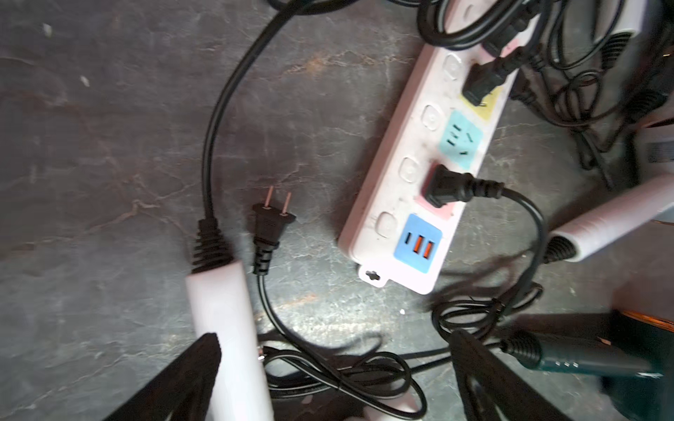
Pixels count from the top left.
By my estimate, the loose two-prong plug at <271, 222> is six inches from the camera.
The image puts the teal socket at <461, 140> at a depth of seven inches.
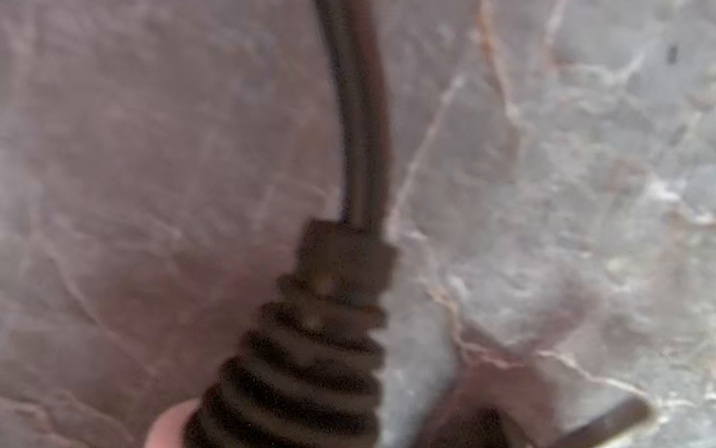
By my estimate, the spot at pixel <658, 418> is four inches from the camera.
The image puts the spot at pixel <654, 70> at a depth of three inches.
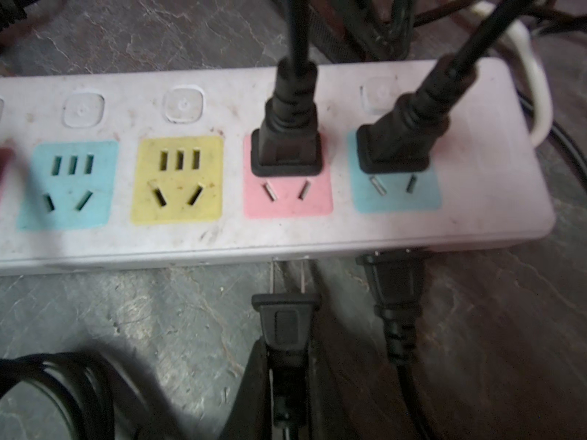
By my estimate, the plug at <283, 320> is three inches from the camera.
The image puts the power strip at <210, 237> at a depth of four inches.
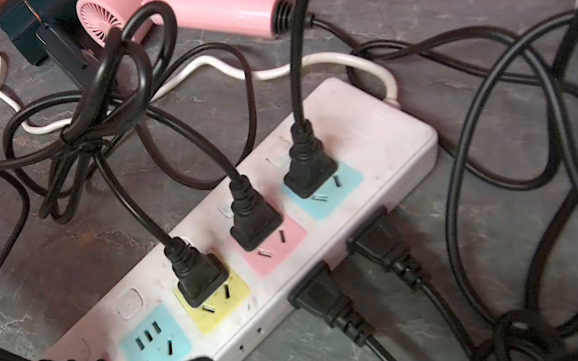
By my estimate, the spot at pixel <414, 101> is twelve inches from the camera.
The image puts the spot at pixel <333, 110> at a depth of ten inches.
